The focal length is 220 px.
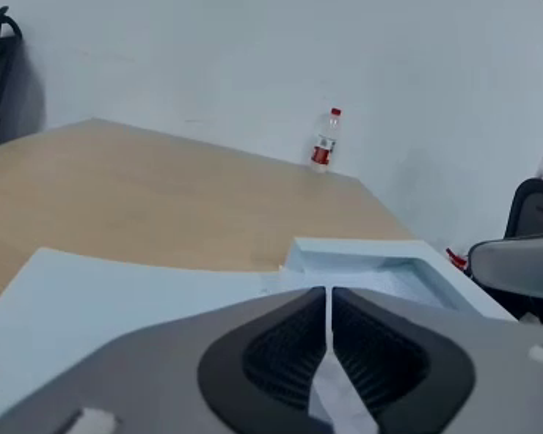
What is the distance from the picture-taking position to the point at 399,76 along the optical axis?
603 millimetres

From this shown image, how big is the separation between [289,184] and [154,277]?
0.423m

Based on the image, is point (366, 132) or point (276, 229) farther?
point (366, 132)

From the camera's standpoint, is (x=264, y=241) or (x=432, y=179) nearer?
(x=264, y=241)

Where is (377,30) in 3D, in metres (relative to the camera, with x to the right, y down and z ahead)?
(0.326, -0.637, 0.527)

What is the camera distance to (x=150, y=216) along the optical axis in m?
0.341

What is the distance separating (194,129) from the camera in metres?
0.722

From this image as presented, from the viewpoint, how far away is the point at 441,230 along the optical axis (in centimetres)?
95.5

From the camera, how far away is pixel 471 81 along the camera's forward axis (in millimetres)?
574

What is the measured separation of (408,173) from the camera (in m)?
0.793

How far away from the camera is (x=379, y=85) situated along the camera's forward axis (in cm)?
62.7

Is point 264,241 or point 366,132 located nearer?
point 264,241

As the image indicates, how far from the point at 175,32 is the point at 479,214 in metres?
1.659

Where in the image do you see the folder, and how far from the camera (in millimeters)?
(148,283), 236 millimeters

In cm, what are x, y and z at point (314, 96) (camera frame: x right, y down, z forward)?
(12.9, -40.3, 66.0)

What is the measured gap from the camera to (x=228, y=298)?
24.3cm

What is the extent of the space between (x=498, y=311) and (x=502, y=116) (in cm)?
114.8

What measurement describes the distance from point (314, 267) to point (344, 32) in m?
0.733
